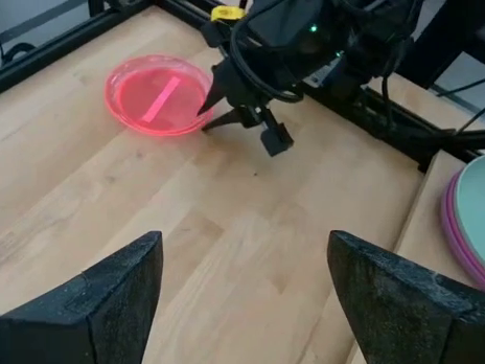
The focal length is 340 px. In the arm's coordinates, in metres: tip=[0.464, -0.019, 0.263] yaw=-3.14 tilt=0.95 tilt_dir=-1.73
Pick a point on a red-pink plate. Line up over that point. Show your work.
Red-pink plate: at (156, 89)
Spot straight below the gripper: (169, 357)
Offset right in the picture ≈ -0.049 m
Offset up in the picture ≈ 0.355 m
Picture right, in the arm's axes = (cos(yaw), sin(yaw)) = (cos(-3.14), sin(-3.14)) = (-1.000, -0.002)
Picture up, in the arm's axes = (-sin(yaw), cos(yaw)) = (0.002, -1.000)
Move = offset right × picture right + offset up × picture up = -0.049 × (-1.000, -0.002) + 0.355 × (0.002, -1.000) = (0.050, -0.355) m
Goal = tip + move = (0.464, -0.019) + (0.050, -0.355) = (0.514, -0.374) m
Distance to move = √(0.050² + (-0.355)²) = 0.359 m
Lined up before the move (within 0.02 m)? 0.359 ≥ 0.02, so no
